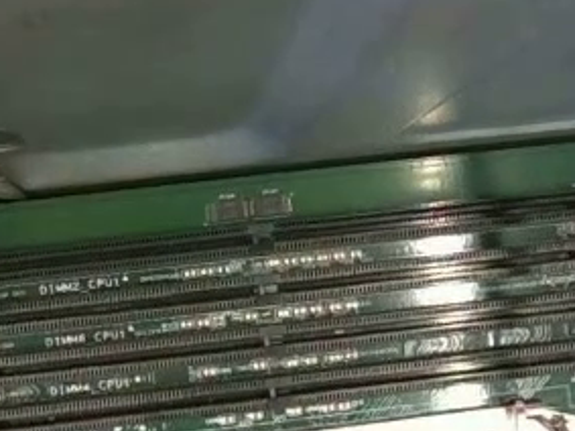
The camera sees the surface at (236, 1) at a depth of 8.9 centimetres.
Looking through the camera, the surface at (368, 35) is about 10.3 centimetres away.
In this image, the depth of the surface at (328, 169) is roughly 16.9 centimetres.
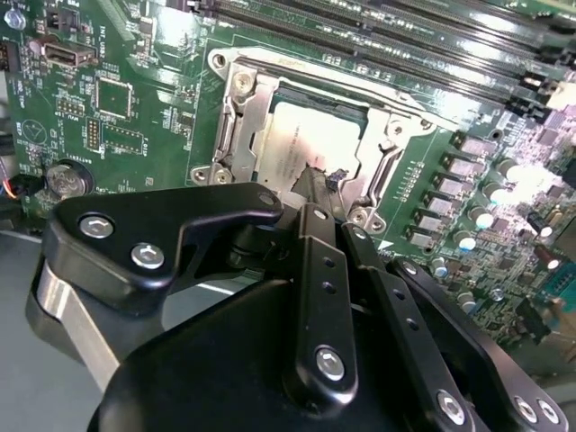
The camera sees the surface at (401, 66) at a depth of 14.5 centimetres.
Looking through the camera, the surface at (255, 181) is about 17.0 centimetres away.
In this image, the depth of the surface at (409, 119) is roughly 15.3 centimetres.
